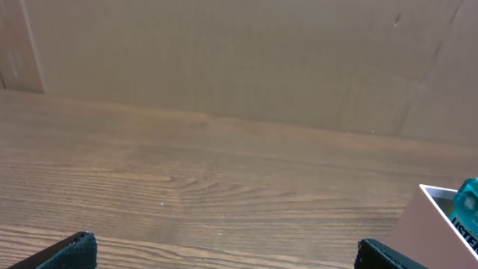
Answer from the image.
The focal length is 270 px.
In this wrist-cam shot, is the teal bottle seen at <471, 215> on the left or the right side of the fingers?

right

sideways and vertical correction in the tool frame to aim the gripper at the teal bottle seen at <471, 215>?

right: 20.3 centimetres and down: 7.2 centimetres

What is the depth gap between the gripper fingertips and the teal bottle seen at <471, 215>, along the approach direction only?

10.6 centimetres

